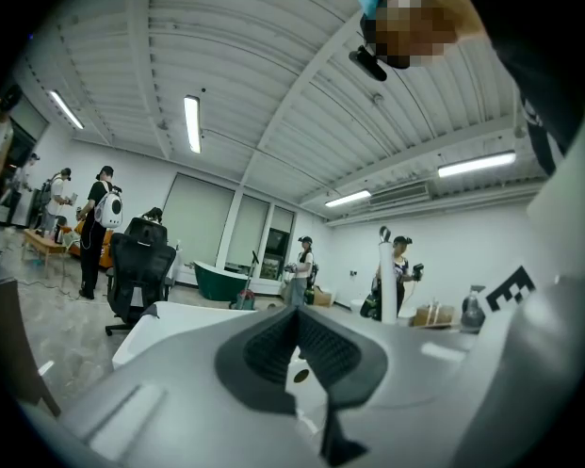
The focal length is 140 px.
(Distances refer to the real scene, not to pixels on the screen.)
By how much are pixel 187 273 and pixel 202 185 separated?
210.6 cm

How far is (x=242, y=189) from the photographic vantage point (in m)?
3.488

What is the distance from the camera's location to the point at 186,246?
9.202ft

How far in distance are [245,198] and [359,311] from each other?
3765 mm

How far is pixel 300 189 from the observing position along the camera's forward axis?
11.797 ft

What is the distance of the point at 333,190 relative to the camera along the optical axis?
2862mm

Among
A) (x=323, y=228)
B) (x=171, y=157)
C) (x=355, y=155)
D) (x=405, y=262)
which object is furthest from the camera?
(x=323, y=228)

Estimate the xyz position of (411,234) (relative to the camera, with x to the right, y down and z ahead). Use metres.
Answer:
(2.628, -0.007, 2.608)

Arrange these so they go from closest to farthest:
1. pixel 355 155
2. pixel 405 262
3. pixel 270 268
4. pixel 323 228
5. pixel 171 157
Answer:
pixel 405 262 < pixel 355 155 < pixel 171 157 < pixel 270 268 < pixel 323 228

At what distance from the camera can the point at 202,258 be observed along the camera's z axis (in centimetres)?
296.0

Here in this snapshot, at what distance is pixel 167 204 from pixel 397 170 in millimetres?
4785

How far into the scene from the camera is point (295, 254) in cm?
407.3

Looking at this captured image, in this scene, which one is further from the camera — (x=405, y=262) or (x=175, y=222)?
(x=175, y=222)

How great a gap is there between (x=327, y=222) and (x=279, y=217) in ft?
5.315

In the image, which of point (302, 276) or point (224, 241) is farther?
point (224, 241)

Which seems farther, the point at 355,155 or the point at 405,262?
the point at 355,155

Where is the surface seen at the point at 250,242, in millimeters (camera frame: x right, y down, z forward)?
(-1099, 220, 3582)

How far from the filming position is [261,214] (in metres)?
3.800

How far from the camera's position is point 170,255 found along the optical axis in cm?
90.7

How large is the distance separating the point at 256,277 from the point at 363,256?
2.870 meters

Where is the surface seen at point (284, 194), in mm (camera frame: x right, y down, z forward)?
(-235, -1107, 3867)

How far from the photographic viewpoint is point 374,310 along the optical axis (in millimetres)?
1637

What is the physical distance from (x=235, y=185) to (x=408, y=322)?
4.588 meters
